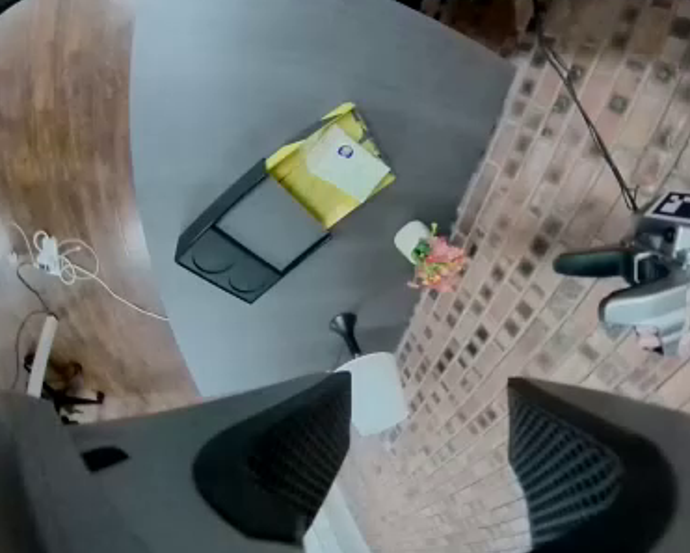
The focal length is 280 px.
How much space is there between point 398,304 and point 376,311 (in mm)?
92

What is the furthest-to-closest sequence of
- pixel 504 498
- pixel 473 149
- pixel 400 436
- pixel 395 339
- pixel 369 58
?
pixel 400 436
pixel 395 339
pixel 504 498
pixel 473 149
pixel 369 58

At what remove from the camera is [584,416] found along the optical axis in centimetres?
5.2

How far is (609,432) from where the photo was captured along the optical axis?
1.66 inches

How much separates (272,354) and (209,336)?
0.773ft

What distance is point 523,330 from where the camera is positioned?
630 millimetres

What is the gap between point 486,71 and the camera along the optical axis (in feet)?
1.663

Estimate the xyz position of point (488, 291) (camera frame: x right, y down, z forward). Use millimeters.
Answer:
(404, 51, 734)

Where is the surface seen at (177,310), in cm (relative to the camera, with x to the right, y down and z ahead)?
(-44.2, 9.2, 73.9)

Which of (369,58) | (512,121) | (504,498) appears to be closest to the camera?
(369,58)

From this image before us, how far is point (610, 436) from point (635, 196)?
0.582 m

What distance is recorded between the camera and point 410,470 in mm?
1376

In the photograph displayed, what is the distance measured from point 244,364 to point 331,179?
736mm

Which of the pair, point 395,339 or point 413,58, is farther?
point 395,339

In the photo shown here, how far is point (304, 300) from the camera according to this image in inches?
34.05

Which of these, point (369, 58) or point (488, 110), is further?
point (488, 110)

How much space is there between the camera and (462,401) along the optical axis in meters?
0.907

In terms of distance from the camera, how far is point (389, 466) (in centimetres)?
162.6

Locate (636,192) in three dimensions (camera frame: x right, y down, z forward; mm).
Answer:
(531, -147, 323)

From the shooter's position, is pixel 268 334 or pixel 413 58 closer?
pixel 413 58

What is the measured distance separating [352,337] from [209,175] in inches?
25.29

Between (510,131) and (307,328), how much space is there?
0.863 meters

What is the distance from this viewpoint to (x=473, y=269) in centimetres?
78.0
